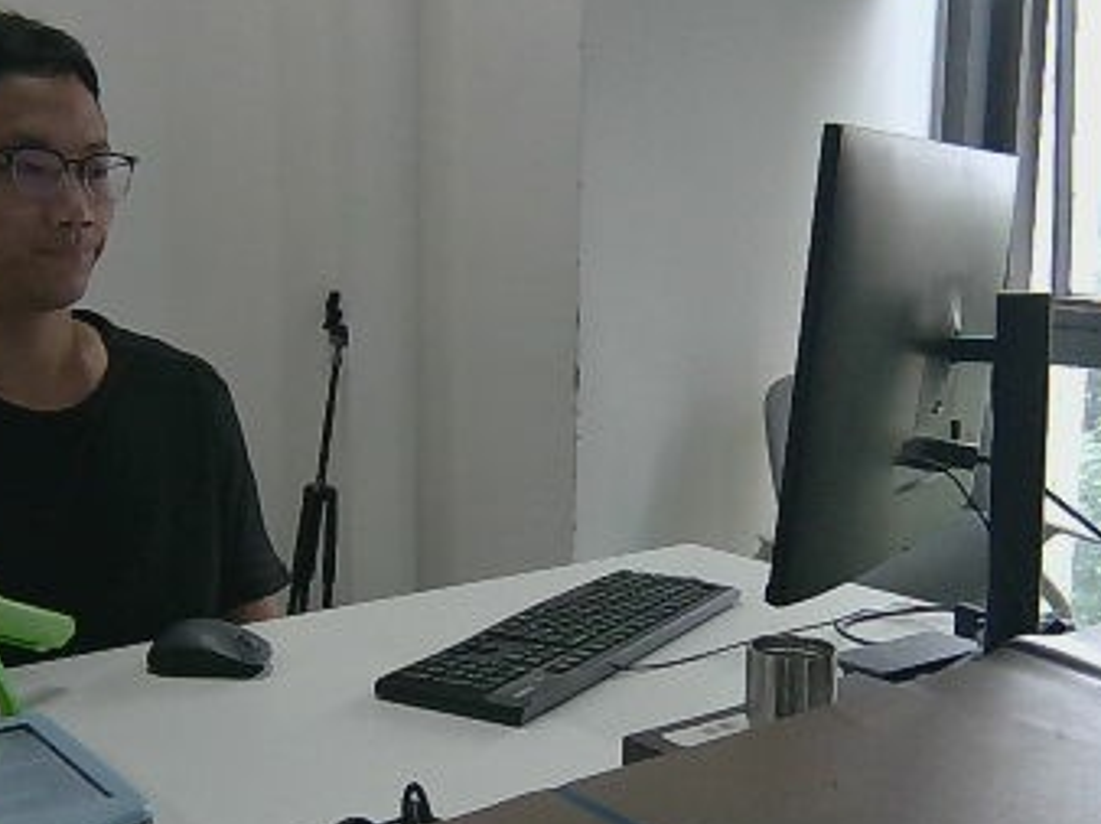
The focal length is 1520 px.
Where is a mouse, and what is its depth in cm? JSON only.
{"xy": [193, 649], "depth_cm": 129.0}
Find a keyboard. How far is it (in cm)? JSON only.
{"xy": [513, 672], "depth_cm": 124.9}
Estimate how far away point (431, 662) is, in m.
1.27
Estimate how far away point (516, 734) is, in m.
1.15
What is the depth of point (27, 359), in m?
1.40
